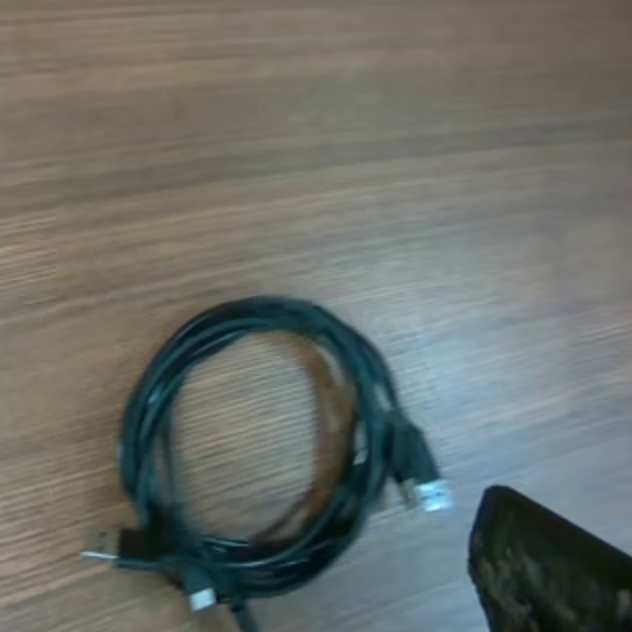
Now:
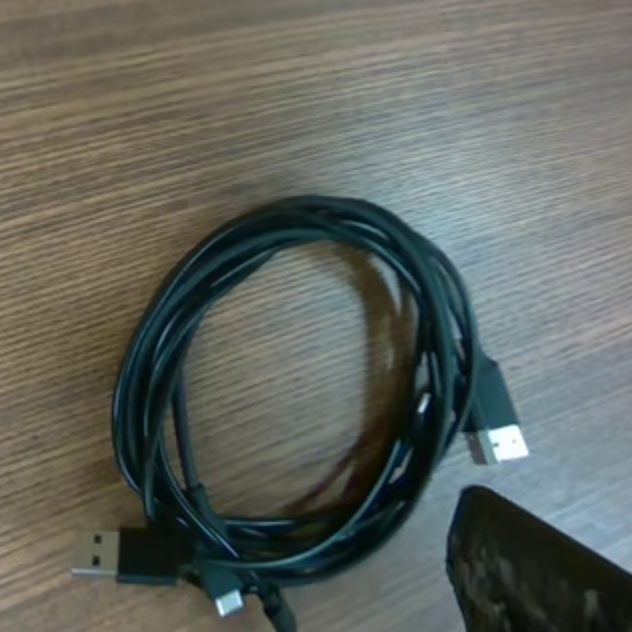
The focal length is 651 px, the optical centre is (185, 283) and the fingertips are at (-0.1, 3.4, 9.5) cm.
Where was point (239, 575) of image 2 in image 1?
[212, 576]
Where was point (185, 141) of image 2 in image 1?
[174, 257]
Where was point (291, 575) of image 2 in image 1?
[259, 588]
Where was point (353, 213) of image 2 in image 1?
[300, 310]
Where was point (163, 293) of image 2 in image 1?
[154, 360]
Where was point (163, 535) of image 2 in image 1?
[152, 537]
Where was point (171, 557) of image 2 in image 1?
[158, 551]
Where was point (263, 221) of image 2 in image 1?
[229, 311]
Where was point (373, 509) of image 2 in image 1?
[321, 538]
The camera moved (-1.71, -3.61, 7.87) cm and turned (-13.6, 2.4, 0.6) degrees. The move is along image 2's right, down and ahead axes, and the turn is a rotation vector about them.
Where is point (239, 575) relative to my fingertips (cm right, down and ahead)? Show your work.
In image 1: (212, 576)
Lens distortion: small
Corrected for the turn = (212, 576) rotated by (13.6, -2.4, -0.6) degrees = (186, 405)
Disparity in y = 405 − 575 = -170 px
Pixels from centre = 405 − 283 = 122 px
Depth = (focal length × move down − pixels from centre × move ahead) / disparity = (651 × (-3.61) − 122 × 7.87) / (-170) = (-2350.11 − 960.14) / (-170) = -3310.25 / (-170) = 19.5 cm
Right of the camera = (x − centre x) × depth / focal length = (239 − 185) × 19.5 / 651 = 1.6 cm
Down from the camera = (y − centre y) × depth / focal length = (575 − 283) × 19.5 / 651 = 8.7 cm
Offset = (right, down, depth) − fingertips = (1.6, 8.7, 19.5) − (-0.1, 3.4, 9.5) = (1.7, 5.3, 10.0) cm
Between the fingers? no
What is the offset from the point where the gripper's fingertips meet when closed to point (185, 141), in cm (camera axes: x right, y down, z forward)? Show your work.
In image 1: (174, 257)
Lens distortion: small
Corrected for the turn = (174, 257) rotated by (13.6, -2.4, -0.6) degrees = (144, 98)
Disparity in y = 98 − 141 = -43 px
Pixels from centre = 98 − 283 = -185 px
Depth = (focal length × move down − pixels from centre × move ahead) / disparity = (651 × (-3.61) − (-185) × 7.87) / (-43) = (-2350.11 − (-1455.95)) / (-43) = -894.16 / (-43) = 20.8 cm
Right of the camera = (x − centre x) × depth / focal length = (185 − 185) × 20.8 / 651 = 0.0 cm
Down from the camera = (y − centre y) × depth / focal length = (141 − 283) × 20.8 / 651 = -4.5 cm
Offset = (right, down, depth) − fingertips = (0.0, -4.5, 20.8) − (-0.1, 3.4, 9.5) = (0.1, -7.9, 11.3) cm
Between the fingers? no
